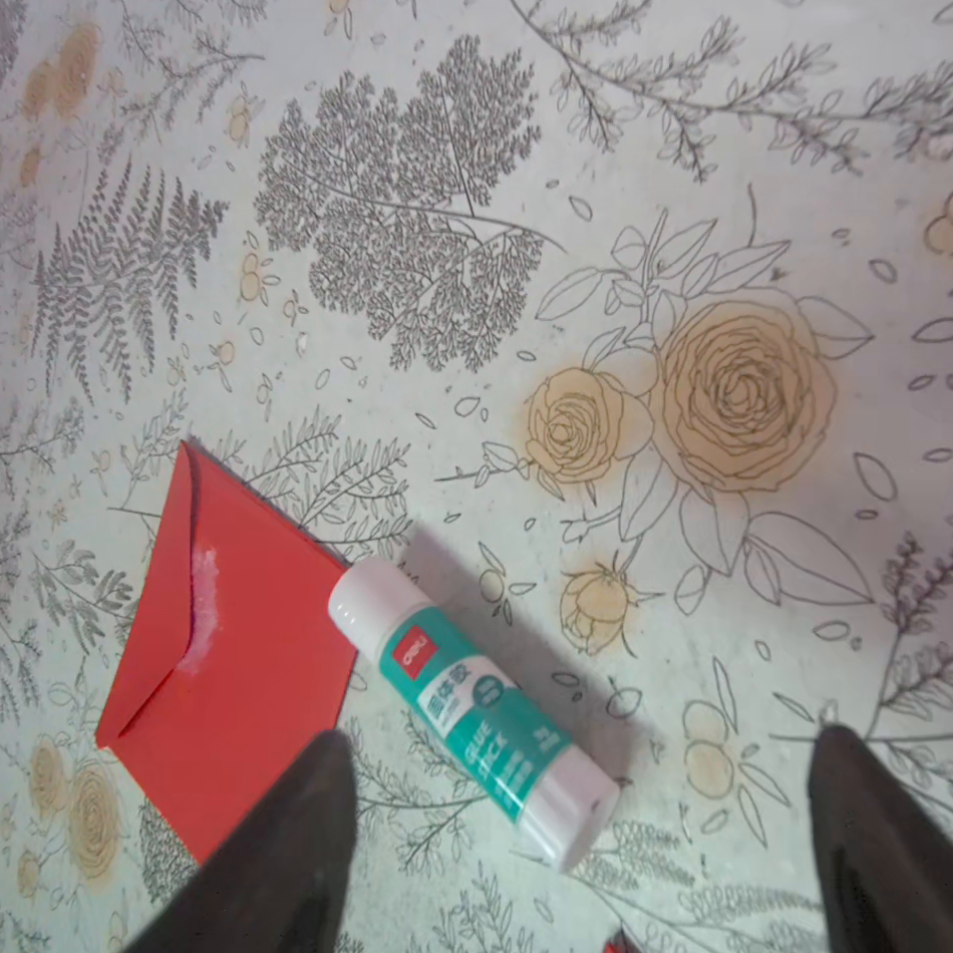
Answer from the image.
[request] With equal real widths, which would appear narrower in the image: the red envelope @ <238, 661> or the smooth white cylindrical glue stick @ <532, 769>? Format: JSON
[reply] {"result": "the red envelope"}
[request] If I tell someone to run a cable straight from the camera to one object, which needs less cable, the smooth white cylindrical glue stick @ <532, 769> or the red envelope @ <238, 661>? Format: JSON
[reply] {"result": "the smooth white cylindrical glue stick"}
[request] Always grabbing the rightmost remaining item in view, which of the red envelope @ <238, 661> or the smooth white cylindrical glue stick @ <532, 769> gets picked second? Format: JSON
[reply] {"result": "the red envelope"}
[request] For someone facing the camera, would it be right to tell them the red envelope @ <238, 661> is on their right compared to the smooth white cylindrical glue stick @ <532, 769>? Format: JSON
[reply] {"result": "yes"}
